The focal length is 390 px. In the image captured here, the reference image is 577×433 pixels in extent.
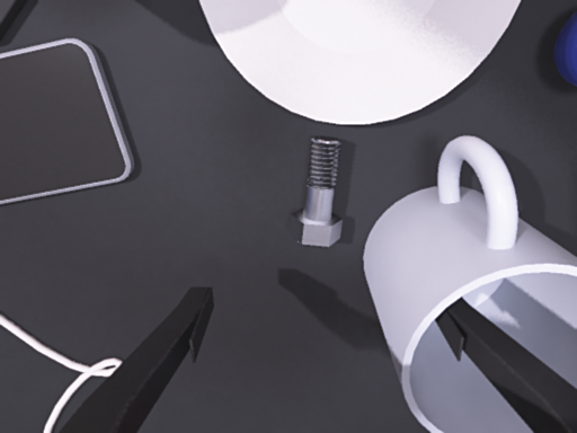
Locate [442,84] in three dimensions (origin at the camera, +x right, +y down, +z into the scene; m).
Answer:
(0.074, -0.063, 0.188)

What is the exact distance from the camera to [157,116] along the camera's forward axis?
8.29 inches

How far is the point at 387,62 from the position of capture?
0.191 m

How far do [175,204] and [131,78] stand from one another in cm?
7.1

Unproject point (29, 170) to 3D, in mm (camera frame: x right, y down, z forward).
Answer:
(-141, -25, 214)

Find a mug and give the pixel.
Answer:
[450, 263]

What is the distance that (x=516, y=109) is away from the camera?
0.206 m

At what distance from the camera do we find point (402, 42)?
0.190 m

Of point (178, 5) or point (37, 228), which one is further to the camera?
point (37, 228)

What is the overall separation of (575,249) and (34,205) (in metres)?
0.320

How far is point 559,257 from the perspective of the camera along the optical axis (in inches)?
5.49

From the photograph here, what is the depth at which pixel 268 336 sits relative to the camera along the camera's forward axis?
0.854 feet

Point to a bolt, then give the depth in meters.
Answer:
[319,197], 0.204 meters

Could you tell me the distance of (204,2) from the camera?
0.177 m

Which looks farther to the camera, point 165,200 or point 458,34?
point 165,200

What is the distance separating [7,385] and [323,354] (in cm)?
22.7

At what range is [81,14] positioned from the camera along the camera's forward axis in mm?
194

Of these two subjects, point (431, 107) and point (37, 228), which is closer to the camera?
point (431, 107)

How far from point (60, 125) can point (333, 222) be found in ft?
0.498
